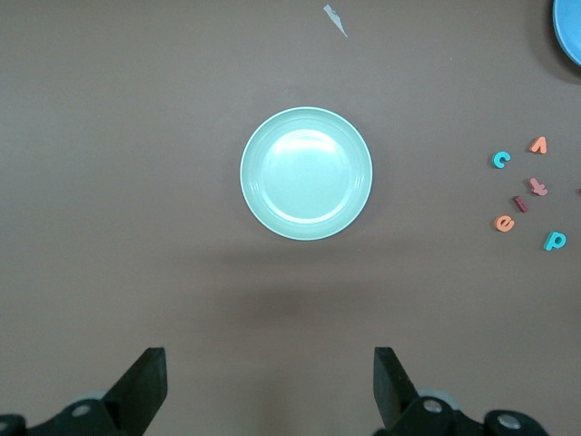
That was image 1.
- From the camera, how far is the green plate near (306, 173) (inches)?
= 21.4
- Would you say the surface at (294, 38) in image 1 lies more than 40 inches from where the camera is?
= no
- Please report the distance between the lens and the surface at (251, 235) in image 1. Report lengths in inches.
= 22.2
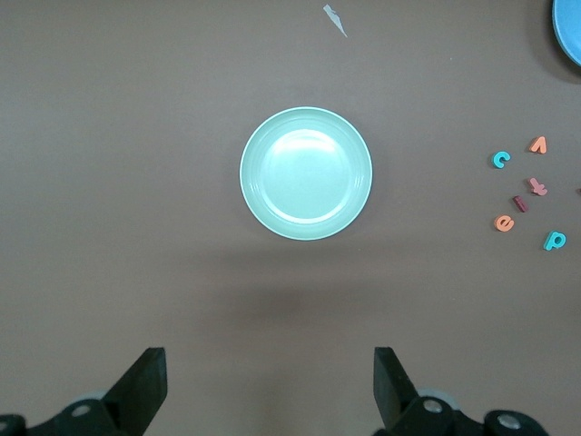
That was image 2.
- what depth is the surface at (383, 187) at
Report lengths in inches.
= 21.7
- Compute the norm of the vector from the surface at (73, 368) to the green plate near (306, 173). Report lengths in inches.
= 20.5
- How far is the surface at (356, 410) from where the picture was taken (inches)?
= 23.8
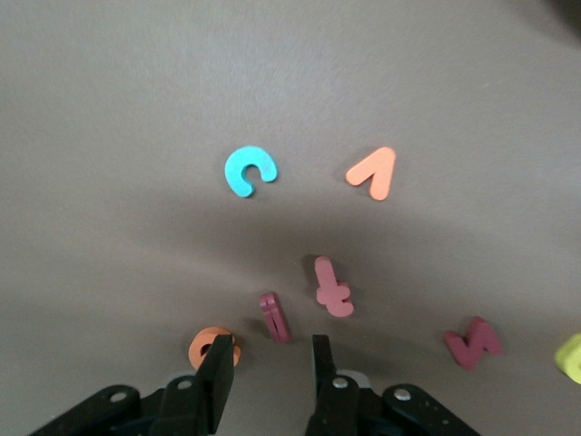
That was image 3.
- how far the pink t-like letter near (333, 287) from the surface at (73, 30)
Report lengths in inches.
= 6.9
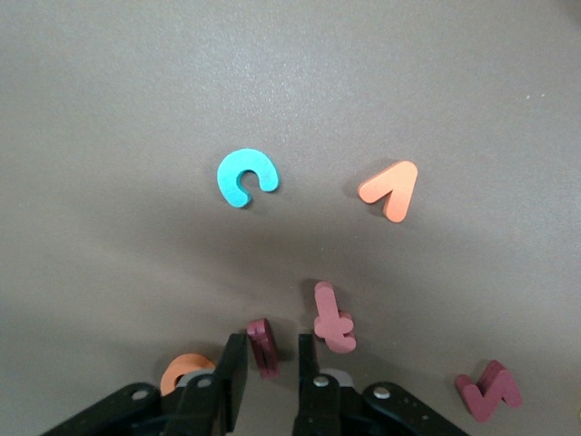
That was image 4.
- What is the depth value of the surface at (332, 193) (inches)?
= 6.0
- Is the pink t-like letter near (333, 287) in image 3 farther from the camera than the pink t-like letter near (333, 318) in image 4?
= yes
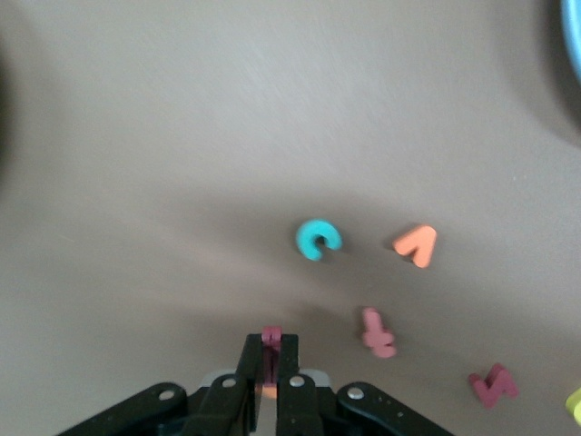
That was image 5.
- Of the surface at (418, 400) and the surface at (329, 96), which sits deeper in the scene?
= surface at (418, 400)
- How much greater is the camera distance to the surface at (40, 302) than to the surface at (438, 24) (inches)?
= 1.7
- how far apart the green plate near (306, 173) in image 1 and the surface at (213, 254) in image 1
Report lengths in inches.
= 7.8
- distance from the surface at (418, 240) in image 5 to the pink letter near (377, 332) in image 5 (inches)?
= 2.6
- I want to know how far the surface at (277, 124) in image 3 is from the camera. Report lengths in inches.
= 6.8
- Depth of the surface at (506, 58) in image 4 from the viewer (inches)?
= 5.7
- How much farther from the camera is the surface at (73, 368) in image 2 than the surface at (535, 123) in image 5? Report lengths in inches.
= 15.7
